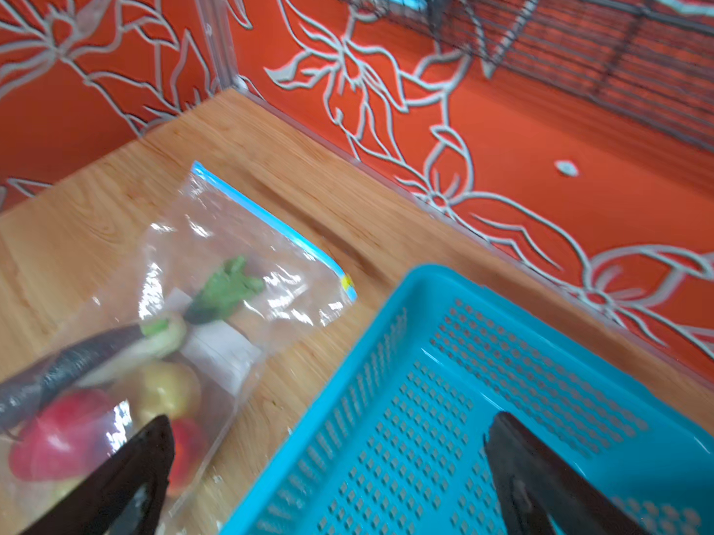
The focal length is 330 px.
The light-blue zipper sits 0.296 m from the gripper's fingertips.
The gripper is lined up with the red tomato seen at (62, 446) once it moves 0.212 m to the left and 0.165 m down.
Along the gripper's pointing direction, the red tomato seen at (62, 446) lies ahead of the fingertips by 0.104 m.
